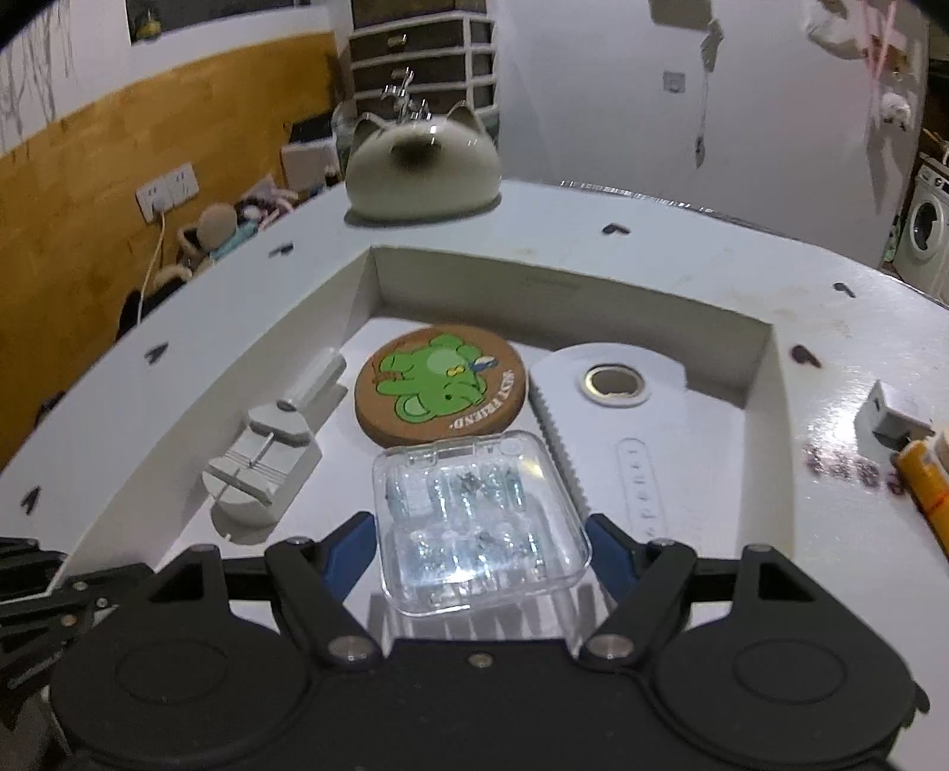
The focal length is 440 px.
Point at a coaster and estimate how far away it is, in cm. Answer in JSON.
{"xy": [446, 381], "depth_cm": 24.6}
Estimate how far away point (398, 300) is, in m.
0.313
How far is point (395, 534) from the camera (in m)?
0.130
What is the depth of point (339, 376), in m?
0.269
